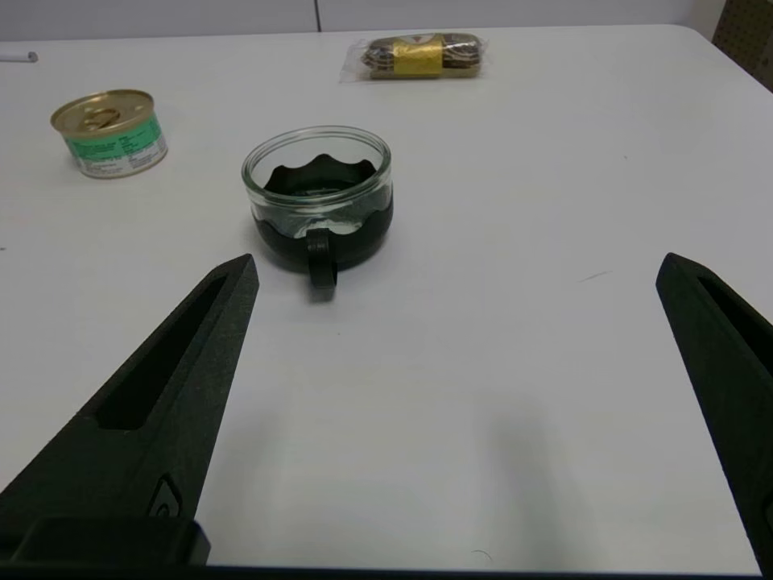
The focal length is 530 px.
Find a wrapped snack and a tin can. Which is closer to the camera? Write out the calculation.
Wrapped snack: pixel (419, 55), depth ≈ 51.0 cm
Tin can: pixel (108, 133), depth ≈ 37.3 cm
Depths: 37.3 < 51.0
Closer: tin can
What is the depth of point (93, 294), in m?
0.305
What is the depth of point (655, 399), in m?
0.245
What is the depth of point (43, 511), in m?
0.070
